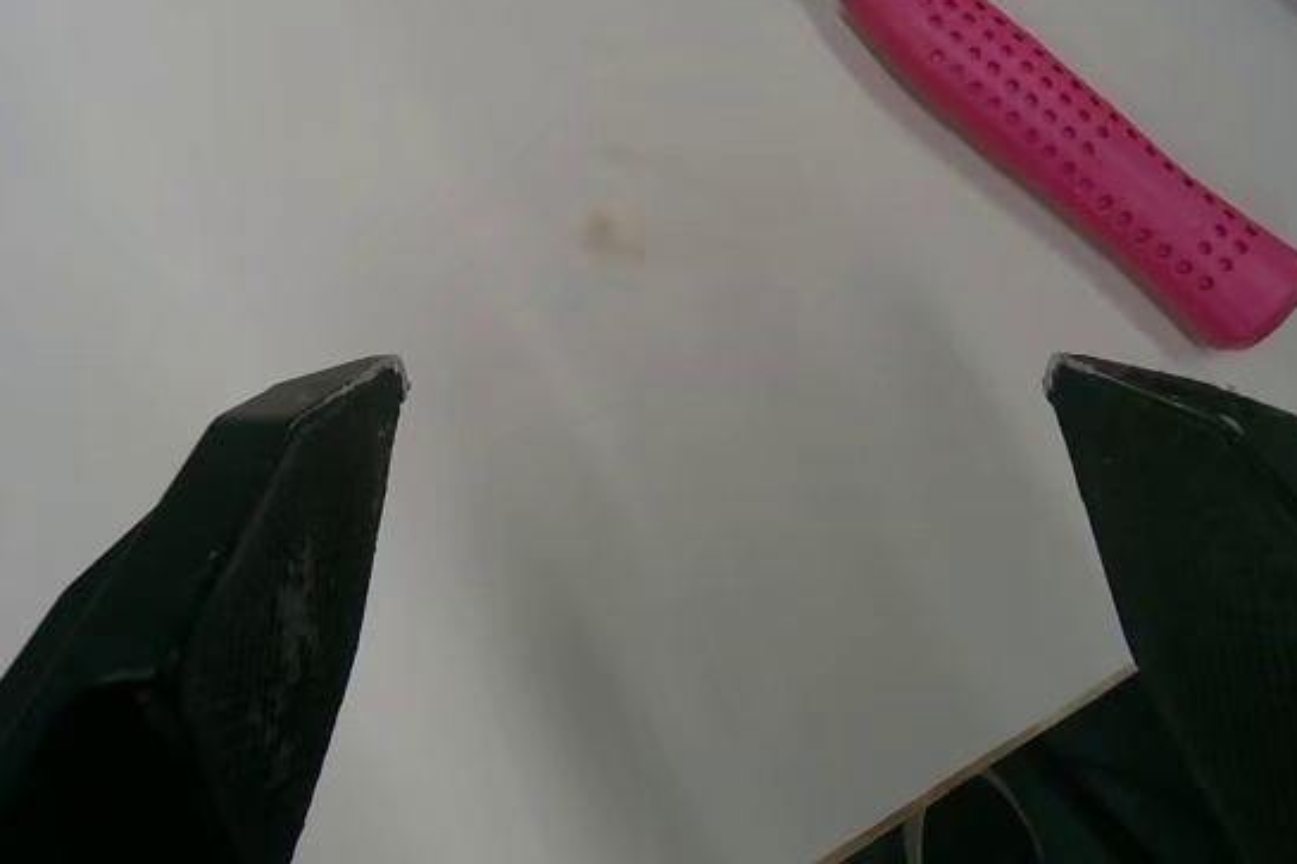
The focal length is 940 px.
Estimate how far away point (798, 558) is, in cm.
17.3
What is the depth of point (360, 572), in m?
0.087
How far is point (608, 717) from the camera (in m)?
0.168
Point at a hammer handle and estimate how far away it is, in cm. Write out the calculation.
Pixel: (1224, 274)
Opposite edges: (1036, 192), (1108, 103)
Size in pixels = √((1108 - 1036)² + (192 - 103)²) = 114 px
Physical size ≈ 2.1 cm
Distance from the camera = focal length · physical size / size in pixels = 940 · 2.1 / 114 = 17.3 cm
